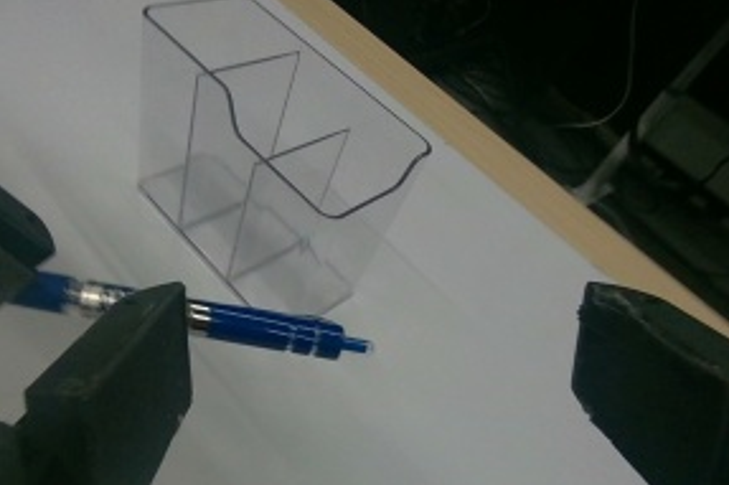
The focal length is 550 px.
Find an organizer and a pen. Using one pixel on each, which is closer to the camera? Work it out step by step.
Organizer: pixel (283, 158), depth: about 23.7 cm
Pen: pixel (308, 336), depth: about 17.2 cm
Compare the depths: 17.2 < 23.7
Closer: pen
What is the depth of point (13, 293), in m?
0.15
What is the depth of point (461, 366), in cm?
29.6
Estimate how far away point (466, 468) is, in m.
0.26
